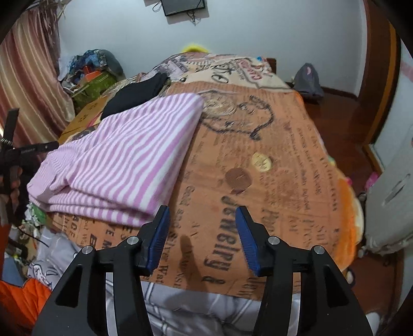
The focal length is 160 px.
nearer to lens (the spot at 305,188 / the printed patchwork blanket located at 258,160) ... The spot at 305,188.
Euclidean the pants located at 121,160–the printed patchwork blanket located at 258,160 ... 19 centimeters.
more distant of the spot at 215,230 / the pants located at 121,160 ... The pants located at 121,160.
